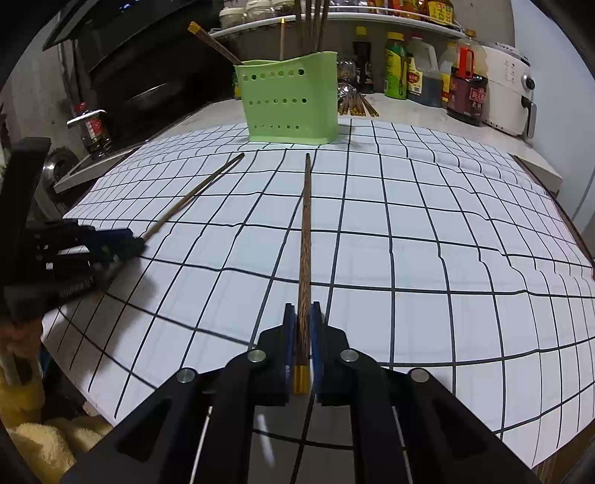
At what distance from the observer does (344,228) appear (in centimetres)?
17.7

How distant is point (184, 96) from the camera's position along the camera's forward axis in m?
0.61

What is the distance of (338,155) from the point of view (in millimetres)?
261

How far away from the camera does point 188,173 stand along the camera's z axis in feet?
0.92

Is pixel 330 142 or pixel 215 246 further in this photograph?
pixel 330 142

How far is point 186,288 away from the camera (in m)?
0.15

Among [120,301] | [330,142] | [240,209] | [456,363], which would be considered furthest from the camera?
[330,142]

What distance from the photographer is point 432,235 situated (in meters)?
0.16

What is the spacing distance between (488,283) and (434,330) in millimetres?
64

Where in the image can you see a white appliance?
(509, 93)

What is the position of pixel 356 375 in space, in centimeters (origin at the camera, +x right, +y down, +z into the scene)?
(1.8, 3.9, 6.4)

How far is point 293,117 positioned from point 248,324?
0.895 ft

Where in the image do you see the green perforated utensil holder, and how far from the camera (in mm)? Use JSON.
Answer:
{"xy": [288, 102], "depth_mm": 260}

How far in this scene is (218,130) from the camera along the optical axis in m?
0.41

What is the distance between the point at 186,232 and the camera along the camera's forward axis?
0.633 ft

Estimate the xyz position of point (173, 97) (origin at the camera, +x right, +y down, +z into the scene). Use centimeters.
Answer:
(-44.2, -54.5, 56.7)

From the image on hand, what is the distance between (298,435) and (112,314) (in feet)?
0.56

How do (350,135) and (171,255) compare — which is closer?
(171,255)

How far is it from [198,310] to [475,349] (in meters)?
0.18
